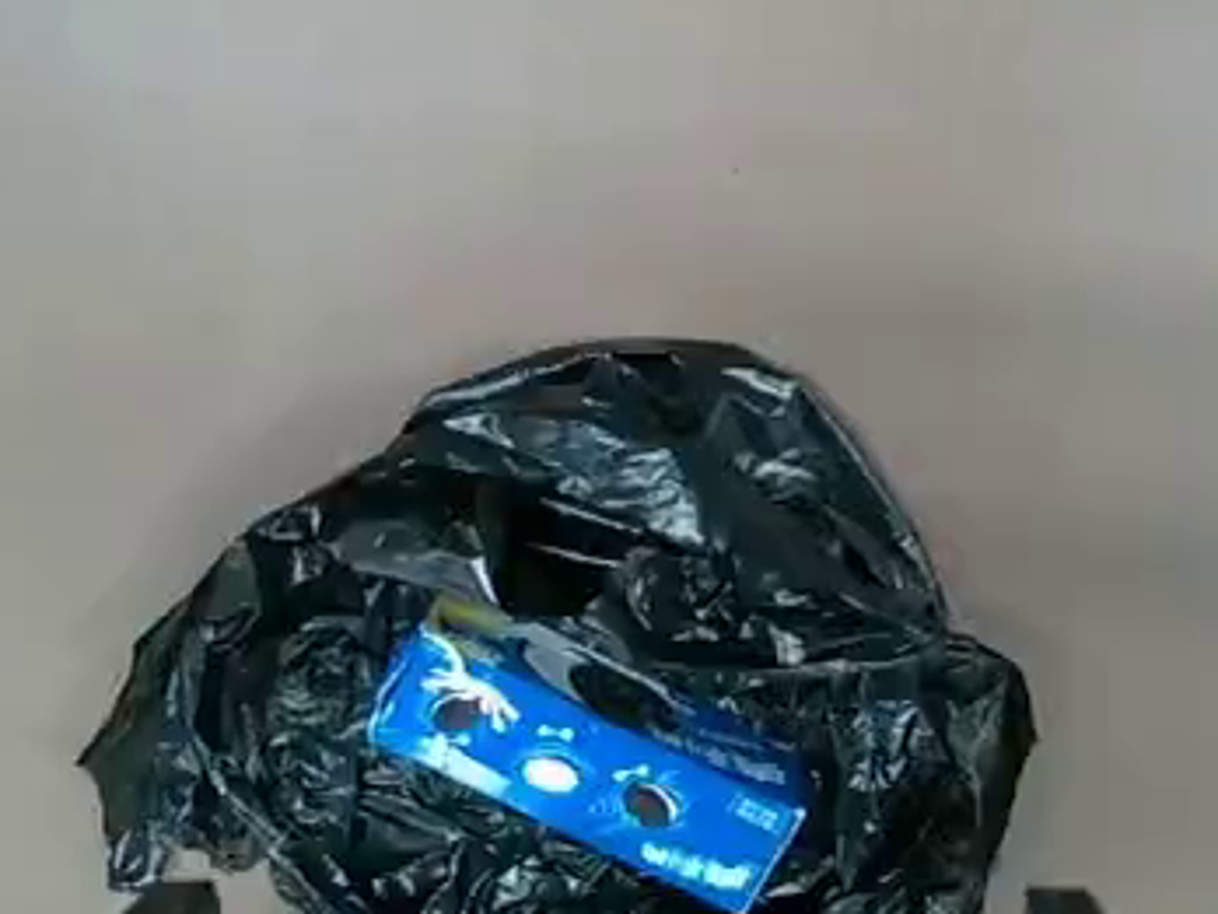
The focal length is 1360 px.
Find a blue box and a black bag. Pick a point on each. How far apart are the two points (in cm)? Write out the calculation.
Blue box: pixel (684, 796), depth ~ 55.5 cm
Black bag: pixel (663, 502), depth ~ 48.8 cm
Gap in the image plane ~ 12.2 cm
Depth gap = 55.5 - 48.8 = 6.7 cm
Straight-line distance = sqrt(gap in the image plane**2 + depth gap**2) = sqrt(12.2**2 + 6.7**2) = 13.9 cm
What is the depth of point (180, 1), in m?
0.53
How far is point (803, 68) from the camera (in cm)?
54.8
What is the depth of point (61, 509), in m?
0.58
